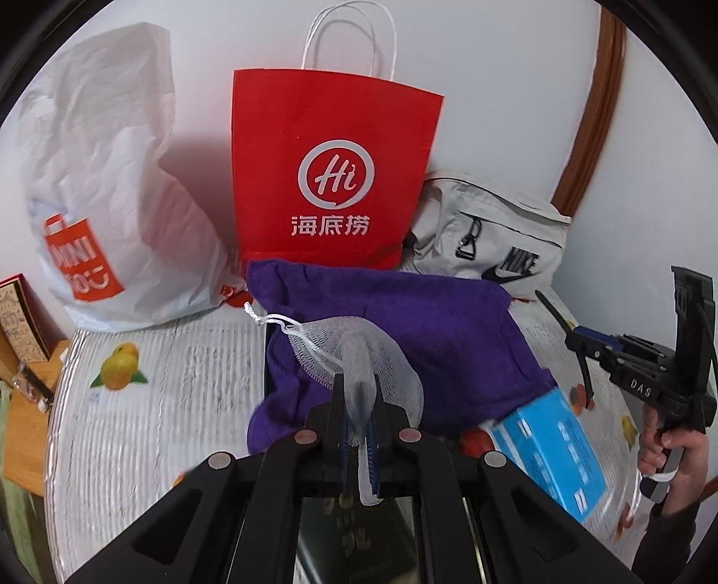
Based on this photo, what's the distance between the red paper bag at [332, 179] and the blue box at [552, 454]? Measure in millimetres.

roughly 371 mm

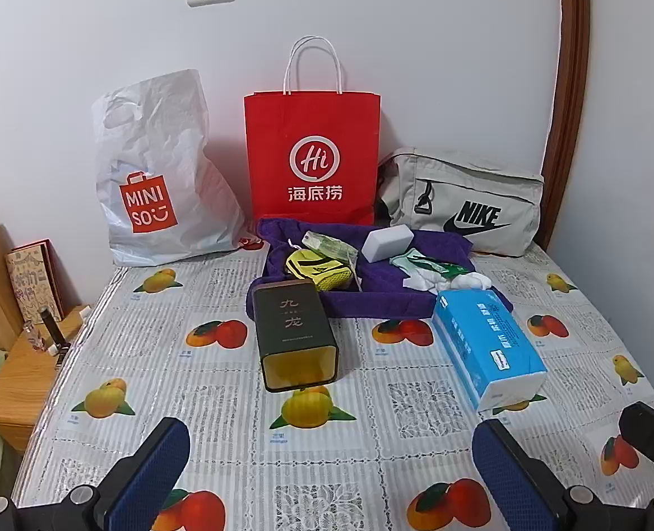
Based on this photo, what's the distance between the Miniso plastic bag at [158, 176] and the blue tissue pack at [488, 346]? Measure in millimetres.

roughly 506 mm

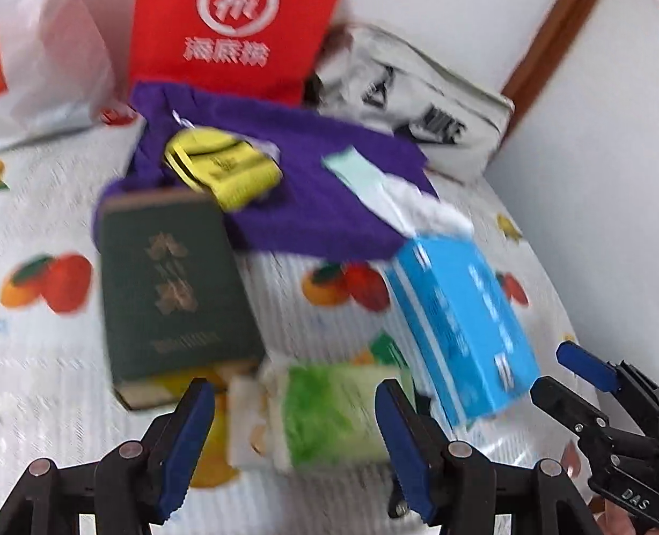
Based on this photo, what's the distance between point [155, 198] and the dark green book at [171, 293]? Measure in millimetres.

roughly 71 mm

